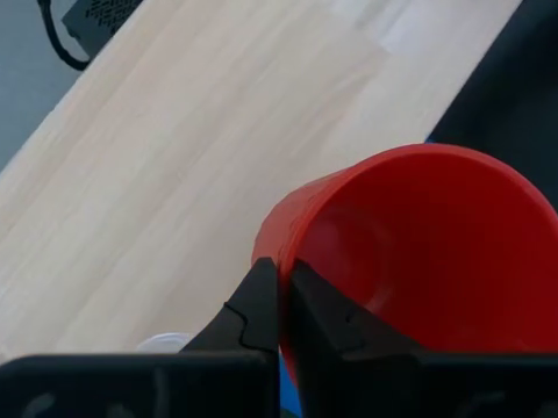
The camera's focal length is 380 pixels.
Estimate the real-world distance between the surface at <131, 201> and the surface at <93, 170>. (in cm) No need to be exact. Don't use digits. Three centimetres
Tell me how far into the scene the surface at <371, 115> sits, measured from the camera. (in cm) No need to be exact. Don't use digits. Twenty-three centimetres
Estimate depth: the surface at <417, 203>. (in cm) No need to be exact. Don't use digits. Fifteen centimetres
what is distance of the surface at <131, 201> to the camera
(in cm) No need to be exact. Don't use digits. Twenty-two centimetres
